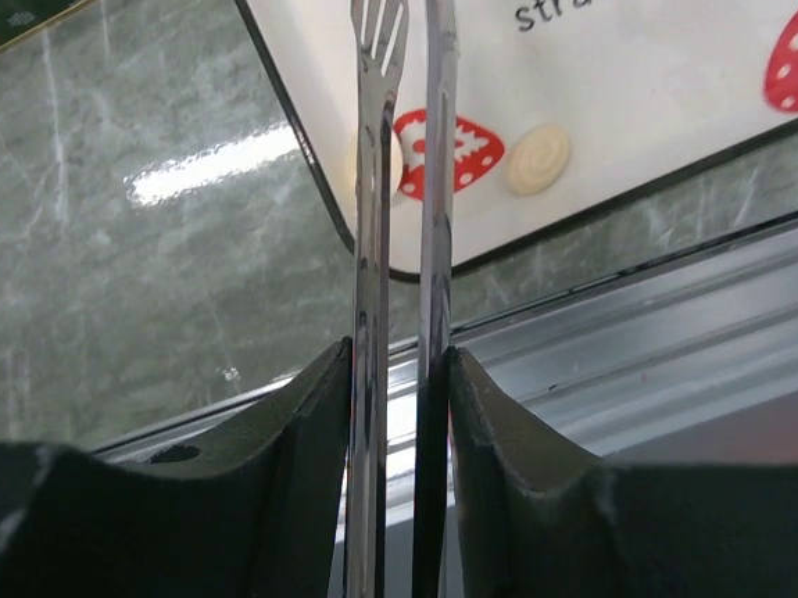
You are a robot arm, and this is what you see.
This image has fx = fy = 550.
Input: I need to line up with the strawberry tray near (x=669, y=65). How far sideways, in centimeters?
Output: Approximately 12.9 cm to the right.
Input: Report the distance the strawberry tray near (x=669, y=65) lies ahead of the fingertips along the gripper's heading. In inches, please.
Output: 7.2 in in the pointing direction.
